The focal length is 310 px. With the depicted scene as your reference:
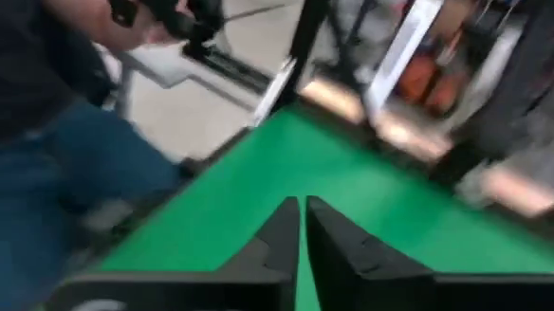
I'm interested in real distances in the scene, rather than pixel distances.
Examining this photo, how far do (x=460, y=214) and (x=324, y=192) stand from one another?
249 mm

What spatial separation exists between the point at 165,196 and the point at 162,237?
6.3 cm

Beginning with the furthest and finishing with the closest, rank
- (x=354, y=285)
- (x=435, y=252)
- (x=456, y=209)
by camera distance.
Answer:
(x=456, y=209) > (x=435, y=252) > (x=354, y=285)

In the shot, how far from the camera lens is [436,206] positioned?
0.54m

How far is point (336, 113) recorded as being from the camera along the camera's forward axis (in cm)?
65.5

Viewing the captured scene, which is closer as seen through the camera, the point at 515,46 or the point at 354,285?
the point at 354,285

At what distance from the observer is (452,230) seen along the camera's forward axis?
0.50 meters

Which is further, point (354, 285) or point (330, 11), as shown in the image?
point (330, 11)

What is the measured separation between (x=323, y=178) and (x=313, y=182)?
0.02m

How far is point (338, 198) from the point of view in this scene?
1.617 ft

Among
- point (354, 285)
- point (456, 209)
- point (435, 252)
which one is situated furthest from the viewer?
point (456, 209)

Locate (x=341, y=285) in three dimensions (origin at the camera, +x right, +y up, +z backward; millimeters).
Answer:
(14, -29, -68)

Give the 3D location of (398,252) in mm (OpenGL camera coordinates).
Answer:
(26, -21, -66)

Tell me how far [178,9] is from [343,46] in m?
0.28

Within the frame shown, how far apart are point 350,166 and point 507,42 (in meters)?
0.31

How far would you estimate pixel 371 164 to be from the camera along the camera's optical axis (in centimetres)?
57.9

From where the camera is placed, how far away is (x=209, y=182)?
45.3cm

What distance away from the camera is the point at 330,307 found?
0.08 metres

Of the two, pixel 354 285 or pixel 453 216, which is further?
pixel 453 216

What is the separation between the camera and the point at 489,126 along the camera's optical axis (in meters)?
0.50

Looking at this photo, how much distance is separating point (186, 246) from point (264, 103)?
1.025ft

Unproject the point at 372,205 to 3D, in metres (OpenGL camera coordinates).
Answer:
(0.154, -0.081, -0.501)

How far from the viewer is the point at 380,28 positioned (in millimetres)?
2502
